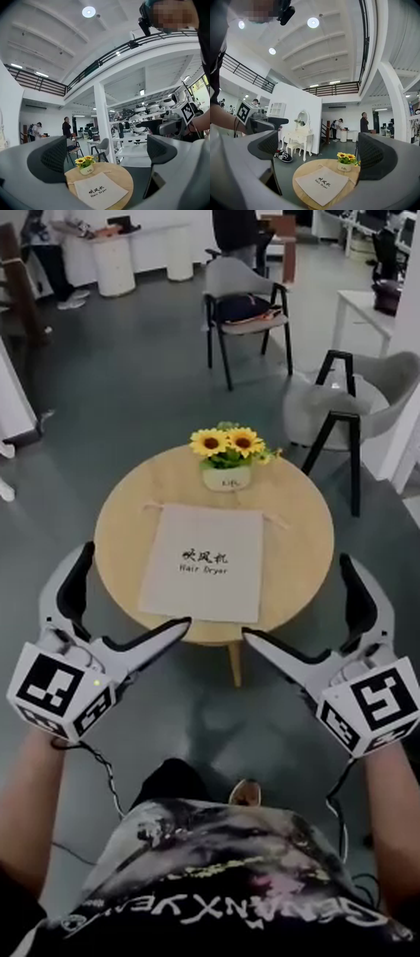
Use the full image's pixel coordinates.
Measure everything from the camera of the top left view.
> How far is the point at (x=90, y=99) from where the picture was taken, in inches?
Roughly 137.9 in
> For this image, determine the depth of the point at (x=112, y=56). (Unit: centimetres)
Roughly 202.2 cm
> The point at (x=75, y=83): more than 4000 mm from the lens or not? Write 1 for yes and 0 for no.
0
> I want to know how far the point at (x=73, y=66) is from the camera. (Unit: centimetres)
Roughly 350.6 cm
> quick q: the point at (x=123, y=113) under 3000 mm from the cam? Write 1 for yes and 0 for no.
1
